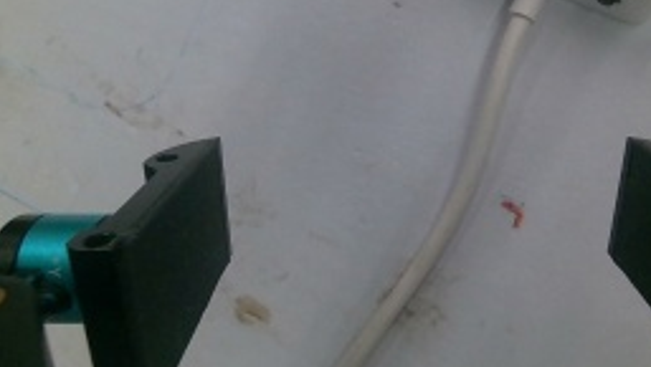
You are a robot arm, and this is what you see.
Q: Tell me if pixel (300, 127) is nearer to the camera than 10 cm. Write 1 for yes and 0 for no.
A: 0
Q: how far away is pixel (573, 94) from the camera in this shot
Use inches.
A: 7.8 in
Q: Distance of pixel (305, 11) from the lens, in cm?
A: 22.4 cm
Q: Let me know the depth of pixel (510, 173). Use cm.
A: 20.5 cm
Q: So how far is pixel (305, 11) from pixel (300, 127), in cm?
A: 4.8 cm
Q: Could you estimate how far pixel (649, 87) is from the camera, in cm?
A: 19.3 cm
